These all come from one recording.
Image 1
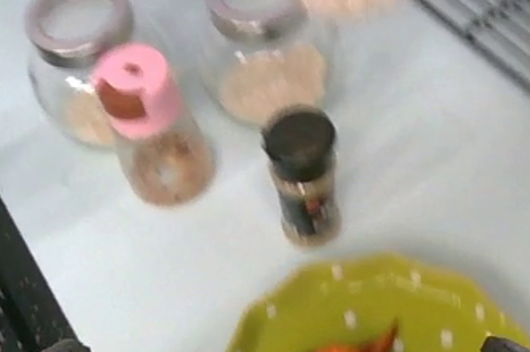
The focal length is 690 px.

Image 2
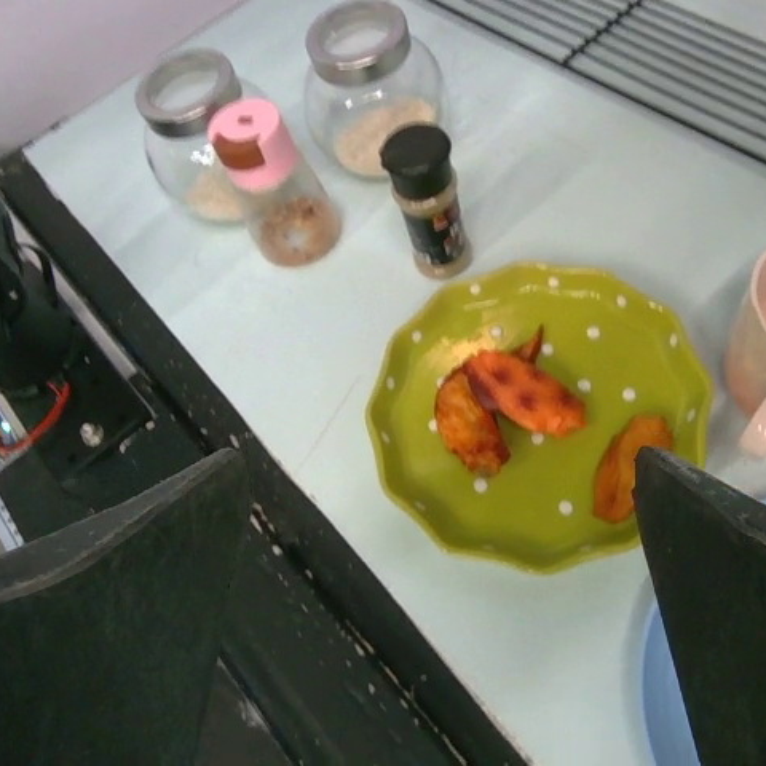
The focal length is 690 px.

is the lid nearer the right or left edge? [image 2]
left
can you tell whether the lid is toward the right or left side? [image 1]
left
